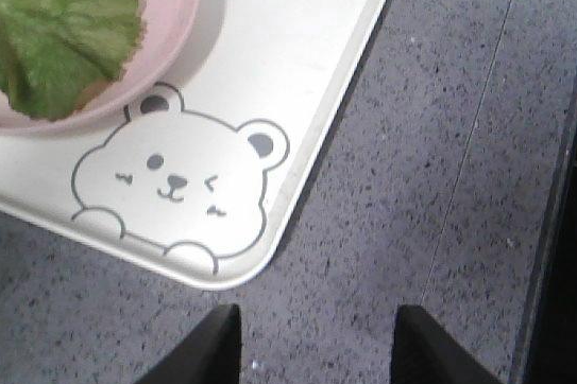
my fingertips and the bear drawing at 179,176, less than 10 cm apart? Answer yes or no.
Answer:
no
